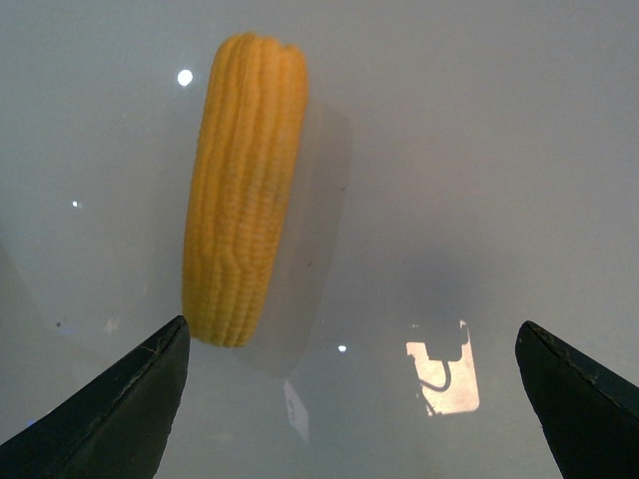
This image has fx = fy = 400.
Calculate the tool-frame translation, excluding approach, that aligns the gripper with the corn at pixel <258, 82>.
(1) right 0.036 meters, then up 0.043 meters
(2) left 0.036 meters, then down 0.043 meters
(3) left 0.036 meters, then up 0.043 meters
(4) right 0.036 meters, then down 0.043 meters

(3) left 0.036 meters, then up 0.043 meters

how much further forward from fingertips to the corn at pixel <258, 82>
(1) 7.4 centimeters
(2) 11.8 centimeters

(2) 11.8 centimeters

